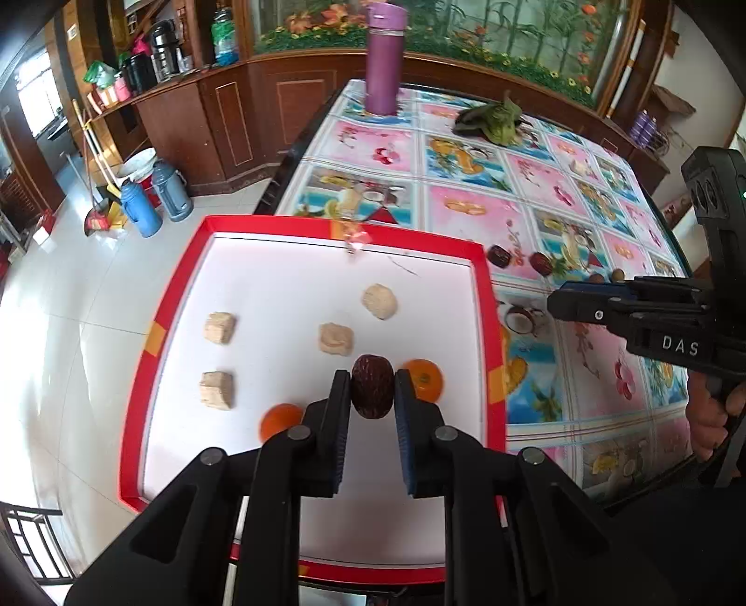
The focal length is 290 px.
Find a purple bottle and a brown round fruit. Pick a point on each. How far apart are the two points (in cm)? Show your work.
Purple bottle: at (376, 93), depth ≈ 40.0 cm
Brown round fruit: at (371, 388), depth ≈ 11.1 cm
Offset across the image ≈ 40.6 cm
Depth offset = 40.0 − 11.1 = 28.9 cm
Straight-line distance = √(offset across the image² + depth offset²) = √(40.6² + 28.9²) = 49.8 cm
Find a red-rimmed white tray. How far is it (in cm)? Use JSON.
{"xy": [286, 274], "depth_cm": 23.6}
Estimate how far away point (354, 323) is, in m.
0.218
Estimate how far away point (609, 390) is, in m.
0.208
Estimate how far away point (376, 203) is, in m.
0.305
